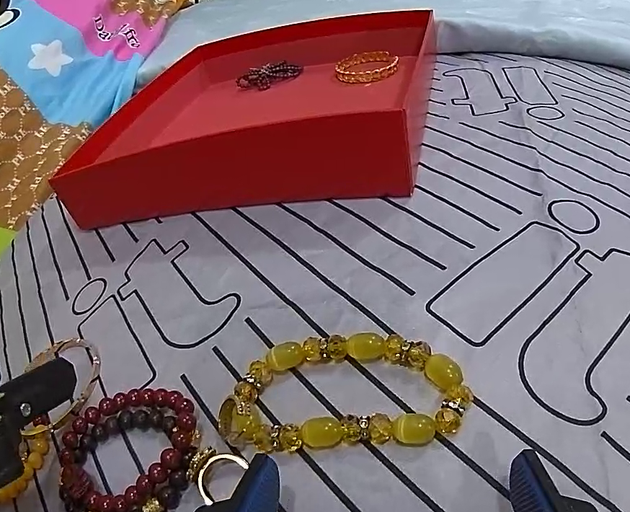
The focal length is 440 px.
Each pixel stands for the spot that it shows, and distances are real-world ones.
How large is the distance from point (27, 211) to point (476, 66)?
0.44 metres

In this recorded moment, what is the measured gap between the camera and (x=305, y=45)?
1.334 ft

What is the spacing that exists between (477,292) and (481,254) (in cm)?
2.2

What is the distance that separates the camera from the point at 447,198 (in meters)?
0.22

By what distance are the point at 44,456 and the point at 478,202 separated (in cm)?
24.7

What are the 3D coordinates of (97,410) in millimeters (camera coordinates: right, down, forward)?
(-98, 61, 171)

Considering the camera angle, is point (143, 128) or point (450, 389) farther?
point (143, 128)

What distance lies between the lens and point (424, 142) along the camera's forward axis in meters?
0.27

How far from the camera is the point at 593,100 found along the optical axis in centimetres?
27.7

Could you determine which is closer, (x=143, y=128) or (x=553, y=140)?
(x=553, y=140)

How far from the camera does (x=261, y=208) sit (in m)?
0.25

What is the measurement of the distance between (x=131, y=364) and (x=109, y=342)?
2.5 cm

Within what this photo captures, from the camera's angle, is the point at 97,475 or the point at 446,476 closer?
the point at 446,476

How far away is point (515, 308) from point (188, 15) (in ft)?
2.48

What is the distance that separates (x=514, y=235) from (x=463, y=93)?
0.554 ft

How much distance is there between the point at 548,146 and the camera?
23.9 centimetres

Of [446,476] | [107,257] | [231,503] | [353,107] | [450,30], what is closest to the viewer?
[231,503]

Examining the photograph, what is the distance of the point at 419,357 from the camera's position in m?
0.15

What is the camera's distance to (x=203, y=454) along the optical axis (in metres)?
0.14

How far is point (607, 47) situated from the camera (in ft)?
1.01

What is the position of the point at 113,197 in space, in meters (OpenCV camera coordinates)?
(-0.131, -0.043, 0.270)

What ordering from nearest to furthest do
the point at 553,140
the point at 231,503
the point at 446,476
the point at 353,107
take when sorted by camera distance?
the point at 231,503, the point at 446,476, the point at 553,140, the point at 353,107

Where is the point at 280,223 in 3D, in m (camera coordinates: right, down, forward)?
(-0.018, -0.017, 0.235)
